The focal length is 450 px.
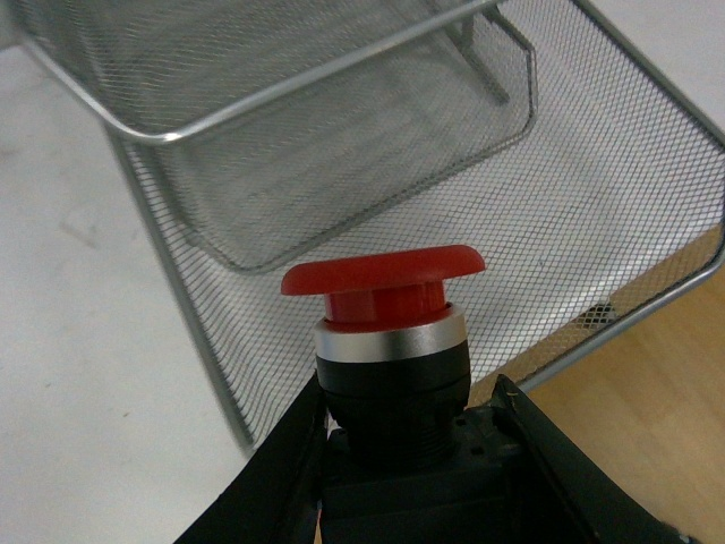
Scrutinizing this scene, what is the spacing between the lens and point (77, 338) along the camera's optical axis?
0.29 m

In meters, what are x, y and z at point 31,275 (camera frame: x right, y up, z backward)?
(-0.233, 0.002, -0.315)

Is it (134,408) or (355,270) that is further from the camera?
(134,408)

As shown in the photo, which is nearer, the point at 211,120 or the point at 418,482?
the point at 418,482

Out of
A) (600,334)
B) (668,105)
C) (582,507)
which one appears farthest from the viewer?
(668,105)

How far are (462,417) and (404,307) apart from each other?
0.03 metres

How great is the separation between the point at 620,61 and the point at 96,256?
33.9 centimetres

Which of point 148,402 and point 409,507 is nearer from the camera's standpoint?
point 409,507

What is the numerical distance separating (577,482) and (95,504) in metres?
0.28

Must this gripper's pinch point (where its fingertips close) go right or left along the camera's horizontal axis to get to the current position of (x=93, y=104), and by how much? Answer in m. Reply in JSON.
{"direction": "left", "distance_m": 0.106}

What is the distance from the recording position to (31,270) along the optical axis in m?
0.32

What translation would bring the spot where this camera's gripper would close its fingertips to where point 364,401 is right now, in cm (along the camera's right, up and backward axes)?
(-0.9, 0.0, 2.4)

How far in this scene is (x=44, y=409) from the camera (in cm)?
27.6

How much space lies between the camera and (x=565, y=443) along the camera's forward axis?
0.250ft

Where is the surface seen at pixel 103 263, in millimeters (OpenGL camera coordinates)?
(-182, 11, -317)

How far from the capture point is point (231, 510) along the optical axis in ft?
0.20

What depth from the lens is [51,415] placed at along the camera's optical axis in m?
0.28

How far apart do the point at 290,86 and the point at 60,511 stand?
26.3 centimetres

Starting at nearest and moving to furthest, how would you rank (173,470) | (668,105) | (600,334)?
1. (600,334)
2. (668,105)
3. (173,470)

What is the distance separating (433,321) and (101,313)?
29.2 cm

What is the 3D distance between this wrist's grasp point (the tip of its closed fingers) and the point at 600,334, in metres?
0.10

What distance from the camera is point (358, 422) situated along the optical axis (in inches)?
3.11

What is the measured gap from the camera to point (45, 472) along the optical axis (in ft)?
0.86

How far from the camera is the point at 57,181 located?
34.6 cm

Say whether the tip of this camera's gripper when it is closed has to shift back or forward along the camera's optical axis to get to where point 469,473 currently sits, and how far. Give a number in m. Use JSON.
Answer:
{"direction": "back", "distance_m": 0.026}

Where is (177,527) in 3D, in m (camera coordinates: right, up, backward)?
(-0.103, -0.138, -0.250)

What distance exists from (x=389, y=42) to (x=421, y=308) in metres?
0.14
